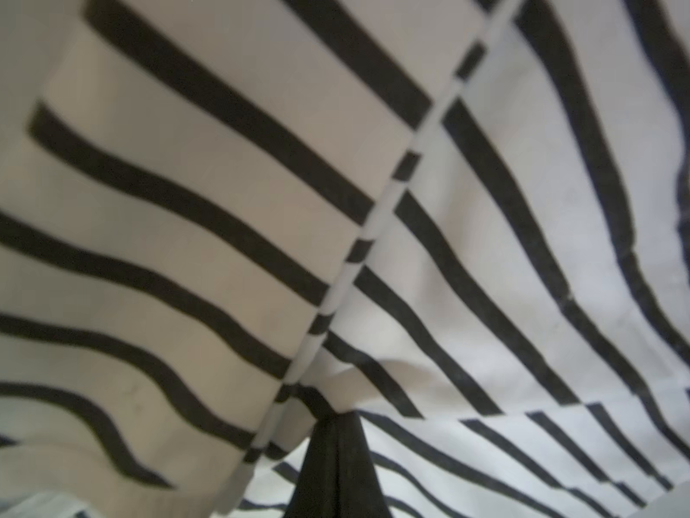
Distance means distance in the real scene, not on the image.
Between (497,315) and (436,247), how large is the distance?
0.03 m

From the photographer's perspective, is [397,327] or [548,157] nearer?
[548,157]

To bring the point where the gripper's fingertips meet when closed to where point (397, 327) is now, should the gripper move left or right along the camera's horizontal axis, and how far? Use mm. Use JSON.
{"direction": "right", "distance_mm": 18}

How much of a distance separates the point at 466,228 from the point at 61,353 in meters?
0.10

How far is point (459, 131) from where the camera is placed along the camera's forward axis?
0.195 ft

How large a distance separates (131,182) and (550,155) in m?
0.09

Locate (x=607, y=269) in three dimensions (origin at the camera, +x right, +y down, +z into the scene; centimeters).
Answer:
(6.8, 0.2, 7.6)

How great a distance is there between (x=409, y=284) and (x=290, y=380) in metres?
0.04

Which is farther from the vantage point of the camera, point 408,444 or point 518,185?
point 408,444

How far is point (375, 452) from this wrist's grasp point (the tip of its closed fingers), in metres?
0.03

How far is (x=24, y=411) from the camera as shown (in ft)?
0.23

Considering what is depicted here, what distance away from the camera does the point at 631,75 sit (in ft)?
0.18

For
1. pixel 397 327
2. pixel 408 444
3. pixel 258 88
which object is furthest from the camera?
pixel 408 444

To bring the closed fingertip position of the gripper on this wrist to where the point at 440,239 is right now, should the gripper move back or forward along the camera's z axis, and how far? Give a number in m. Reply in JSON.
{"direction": "back", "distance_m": 0.021}

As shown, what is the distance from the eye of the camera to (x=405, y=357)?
0.291 ft

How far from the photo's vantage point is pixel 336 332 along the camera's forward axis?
84mm

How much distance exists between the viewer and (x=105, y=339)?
0.221 feet

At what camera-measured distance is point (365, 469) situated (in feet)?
0.22

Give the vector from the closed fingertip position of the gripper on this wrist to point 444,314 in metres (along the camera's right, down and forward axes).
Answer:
(0.031, -0.036, -0.011)

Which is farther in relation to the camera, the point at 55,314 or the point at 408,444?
the point at 408,444

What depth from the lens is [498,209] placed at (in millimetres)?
67

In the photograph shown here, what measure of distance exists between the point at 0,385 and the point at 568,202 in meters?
0.14

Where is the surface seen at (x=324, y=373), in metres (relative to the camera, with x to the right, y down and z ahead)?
(-0.006, 0.033, 0.089)

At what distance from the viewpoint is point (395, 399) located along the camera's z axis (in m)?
0.09

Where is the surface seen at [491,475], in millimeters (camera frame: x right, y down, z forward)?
(62, 86, 124)

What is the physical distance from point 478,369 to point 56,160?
11.4 centimetres

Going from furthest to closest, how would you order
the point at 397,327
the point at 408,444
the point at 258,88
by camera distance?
1. the point at 408,444
2. the point at 397,327
3. the point at 258,88
